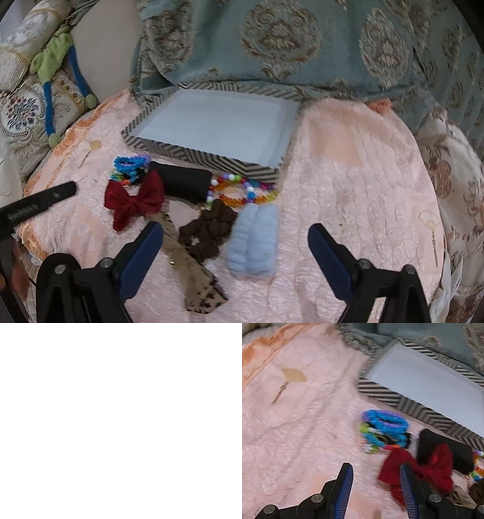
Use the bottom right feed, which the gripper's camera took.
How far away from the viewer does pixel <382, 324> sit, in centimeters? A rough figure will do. 39 cm
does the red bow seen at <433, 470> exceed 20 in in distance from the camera No
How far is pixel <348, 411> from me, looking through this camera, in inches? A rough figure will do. 10 in
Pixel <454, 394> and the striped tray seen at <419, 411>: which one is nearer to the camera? The striped tray seen at <419, 411>
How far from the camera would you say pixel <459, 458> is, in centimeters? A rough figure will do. 21 cm
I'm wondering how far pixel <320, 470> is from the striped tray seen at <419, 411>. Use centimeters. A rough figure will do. 18 cm
